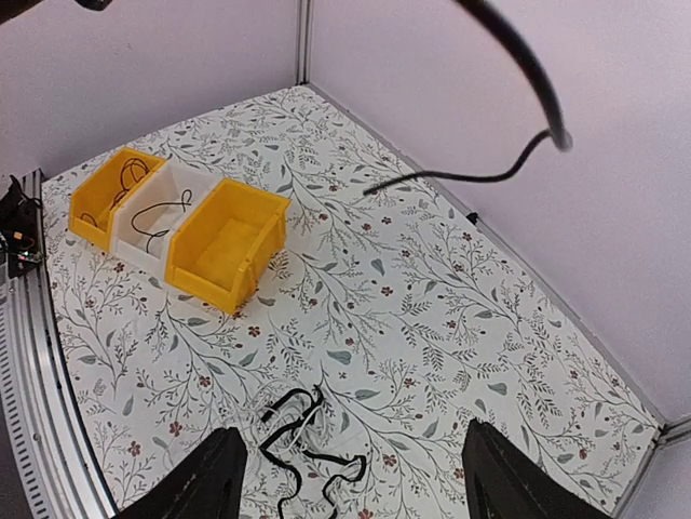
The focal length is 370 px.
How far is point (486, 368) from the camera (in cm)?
48.0
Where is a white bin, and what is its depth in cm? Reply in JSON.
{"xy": [176, 184], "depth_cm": 58.7}
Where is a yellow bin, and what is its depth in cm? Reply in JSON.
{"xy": [221, 249], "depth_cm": 55.5}
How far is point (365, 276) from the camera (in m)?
0.555
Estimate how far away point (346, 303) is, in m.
0.524
